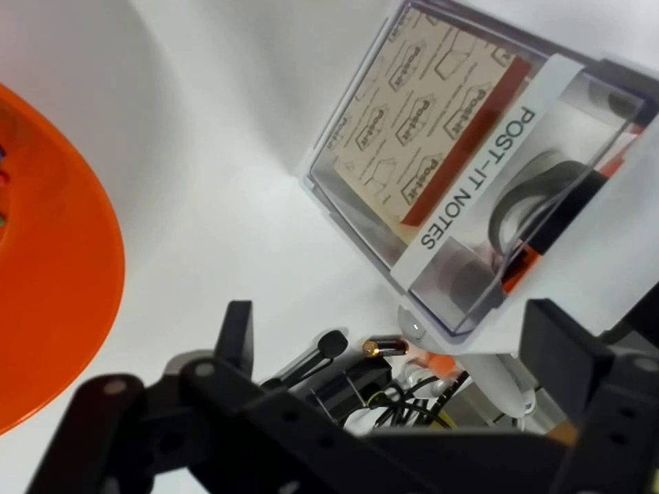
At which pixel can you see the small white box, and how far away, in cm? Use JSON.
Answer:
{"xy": [621, 248], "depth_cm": 20.9}

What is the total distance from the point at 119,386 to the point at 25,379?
0.128 metres

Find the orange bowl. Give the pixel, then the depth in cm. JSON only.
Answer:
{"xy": [75, 294], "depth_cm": 19.5}

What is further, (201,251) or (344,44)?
(201,251)

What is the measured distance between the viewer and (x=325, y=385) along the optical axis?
422mm

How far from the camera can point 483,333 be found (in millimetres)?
197

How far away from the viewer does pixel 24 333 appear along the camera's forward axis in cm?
20.4

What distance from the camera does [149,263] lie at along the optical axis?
0.268 m

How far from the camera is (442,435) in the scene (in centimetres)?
9.7

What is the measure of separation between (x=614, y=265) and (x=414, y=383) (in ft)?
1.105

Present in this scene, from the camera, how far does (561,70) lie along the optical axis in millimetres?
177

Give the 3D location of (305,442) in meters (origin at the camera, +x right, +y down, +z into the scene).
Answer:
(-0.004, 0.033, 0.085)

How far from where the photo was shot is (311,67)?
0.244m

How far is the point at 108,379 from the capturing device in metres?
0.105

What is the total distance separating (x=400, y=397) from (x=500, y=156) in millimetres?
374

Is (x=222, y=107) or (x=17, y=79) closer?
(x=17, y=79)

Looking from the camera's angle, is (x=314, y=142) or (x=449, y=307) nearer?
(x=449, y=307)

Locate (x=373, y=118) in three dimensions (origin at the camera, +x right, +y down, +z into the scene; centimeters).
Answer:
(2.1, -6.2, 24.4)

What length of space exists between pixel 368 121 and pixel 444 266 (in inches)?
3.34
